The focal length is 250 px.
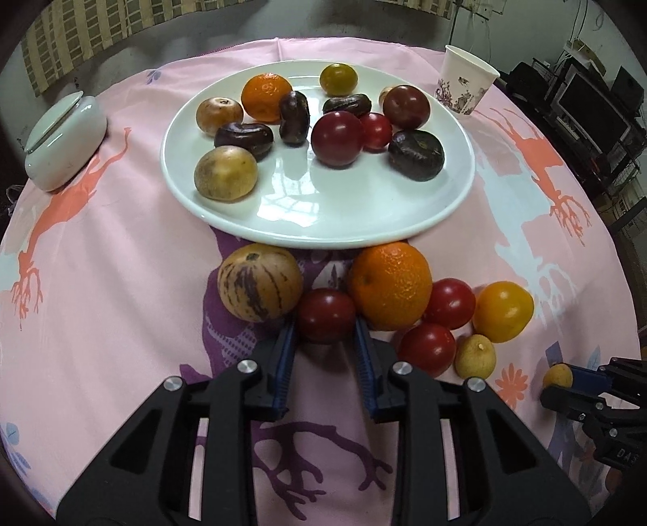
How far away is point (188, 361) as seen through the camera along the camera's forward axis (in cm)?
11.4

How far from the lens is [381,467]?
0.10m

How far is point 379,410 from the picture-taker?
65 millimetres

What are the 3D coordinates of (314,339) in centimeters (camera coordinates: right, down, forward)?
(-0.4, 3.9, 11.4)

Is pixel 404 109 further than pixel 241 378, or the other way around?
pixel 404 109

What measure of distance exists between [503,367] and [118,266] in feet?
0.90

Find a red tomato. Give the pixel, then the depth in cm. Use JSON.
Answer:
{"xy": [326, 316], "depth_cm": 10.9}

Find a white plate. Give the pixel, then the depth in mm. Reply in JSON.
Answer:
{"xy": [324, 227], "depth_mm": 150}

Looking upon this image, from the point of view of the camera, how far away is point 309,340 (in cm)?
11.6

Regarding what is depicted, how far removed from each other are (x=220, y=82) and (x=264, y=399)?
273mm

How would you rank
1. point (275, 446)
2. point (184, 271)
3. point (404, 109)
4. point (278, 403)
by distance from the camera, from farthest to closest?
point (404, 109), point (184, 271), point (275, 446), point (278, 403)

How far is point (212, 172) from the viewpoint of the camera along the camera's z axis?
0.13 metres

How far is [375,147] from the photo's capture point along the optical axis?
0.18 meters

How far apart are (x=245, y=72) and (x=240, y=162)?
16.4cm

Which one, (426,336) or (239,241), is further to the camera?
(239,241)

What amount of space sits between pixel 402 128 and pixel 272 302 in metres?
0.17

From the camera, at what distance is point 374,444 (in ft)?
0.33

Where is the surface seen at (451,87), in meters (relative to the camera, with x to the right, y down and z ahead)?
(0.148, -0.196, 0.208)

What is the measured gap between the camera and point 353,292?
0.12 meters
